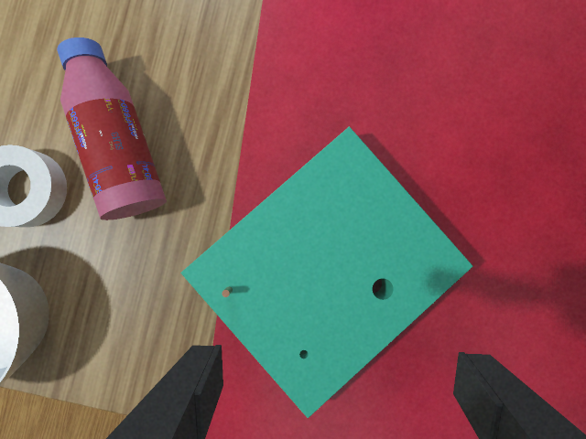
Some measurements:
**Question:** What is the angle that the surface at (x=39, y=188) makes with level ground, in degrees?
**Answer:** 0

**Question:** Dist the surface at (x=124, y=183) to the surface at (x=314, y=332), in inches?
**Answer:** 6.7

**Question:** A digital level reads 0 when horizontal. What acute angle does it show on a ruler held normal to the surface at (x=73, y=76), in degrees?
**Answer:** 66

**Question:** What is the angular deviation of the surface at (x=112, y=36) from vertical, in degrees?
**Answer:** 90

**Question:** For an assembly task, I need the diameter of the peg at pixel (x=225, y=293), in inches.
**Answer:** 0.2

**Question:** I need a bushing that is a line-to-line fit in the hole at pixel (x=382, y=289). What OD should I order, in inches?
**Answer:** 0.6

